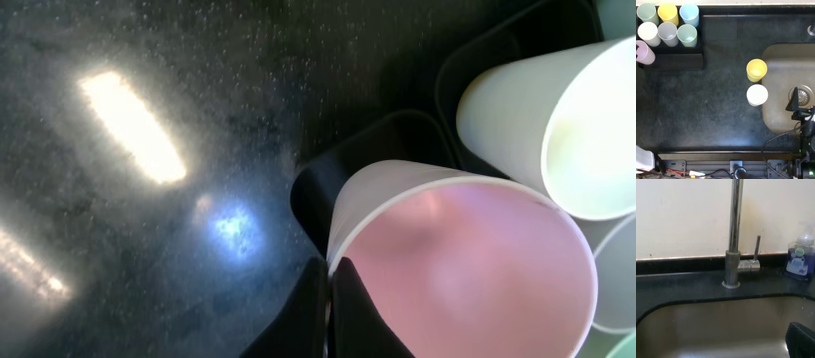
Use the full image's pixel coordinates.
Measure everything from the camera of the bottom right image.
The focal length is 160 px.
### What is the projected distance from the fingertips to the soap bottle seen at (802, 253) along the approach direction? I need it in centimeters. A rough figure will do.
Approx. 32 cm.

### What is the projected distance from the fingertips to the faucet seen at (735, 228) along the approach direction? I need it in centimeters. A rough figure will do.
Approx. 29 cm.

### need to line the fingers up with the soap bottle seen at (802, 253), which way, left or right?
It's right for the soap bottle seen at (802, 253).

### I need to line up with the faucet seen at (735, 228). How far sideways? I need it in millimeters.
Approximately 56 mm right.

